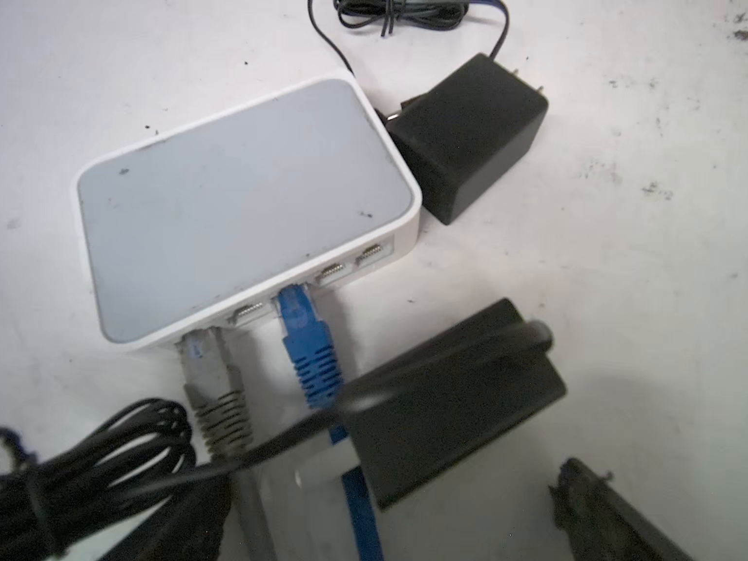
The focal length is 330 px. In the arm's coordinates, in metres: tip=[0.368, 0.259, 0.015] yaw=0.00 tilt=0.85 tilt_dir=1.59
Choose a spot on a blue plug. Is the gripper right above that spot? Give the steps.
Blue plug: at (302, 325)
Where the gripper would land: (392, 475)
Error right in the picture ≈ -0.027 m
Error up in the picture ≈ 0.039 m
Picture right, in the arm's axes = (cos(yaw), sin(yaw)) = (cos(0.00), sin(0.00)) = (1.000, 0.000)
Picture up, in the arm's axes = (-sin(yaw), cos(yaw)) = (0.000, 1.000)
Move = error right × picture right + error up × picture up = -0.027 × (1.000, 0.000) + 0.039 × (0.000, 1.000) = (-0.027, 0.039) m
Target = tip + move = (0.368, 0.259) + (-0.027, 0.039) = (0.341, 0.298) m
Distance to move = √((-0.027)² + 0.039²) = 0.047 m
Lined up (within 0.02 m)? 0.047 ≥ 0.02, so no
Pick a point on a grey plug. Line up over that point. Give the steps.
Grey plug: at (205, 356)
Where the gripper would land: (392, 475)
Error right in the picture ≈ -0.055 m
Error up in the picture ≈ 0.031 m
Picture right, in the arm's axes = (cos(yaw), sin(yaw)) = (cos(0.00), sin(0.00)) = (1.000, 0.000)
Picture up, in the arm's axes = (-sin(yaw), cos(yaw)) = (0.000, 1.000)
Move = error right × picture right + error up × picture up = -0.055 × (1.000, 0.000) + 0.031 × (0.000, 1.000) = (-0.055, 0.031) m
Target = tip + move = (0.368, 0.259) + (-0.055, 0.031) = (0.313, 0.290) m
Distance to move = √((-0.055)² + 0.031²) = 0.063 m
Already lined up (within 0.02 m)? 0.063 ≥ 0.02, so no
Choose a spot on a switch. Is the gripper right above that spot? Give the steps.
Switch: at (242, 203)
Where the gripper would land: (392, 475)
Error right in the picture ≈ -0.048 m
Error up in the picture ≈ 0.075 m
Picture right, in the arm's axes = (cos(yaw), sin(yaw)) = (cos(0.00), sin(0.00)) = (1.000, 0.000)
Picture up, in the arm's axes = (-sin(yaw), cos(yaw)) = (0.000, 1.000)
Move = error right × picture right + error up × picture up = -0.048 × (1.000, 0.000) + 0.075 × (0.000, 1.000) = (-0.048, 0.075) m
Target = tip + move = (0.368, 0.259) + (-0.048, 0.075) = (0.320, 0.334) m
Distance to move = √((-0.048)² + 0.075²) = 0.089 m
Lined up (within 0.02 m)? 0.089 ≥ 0.02, so no
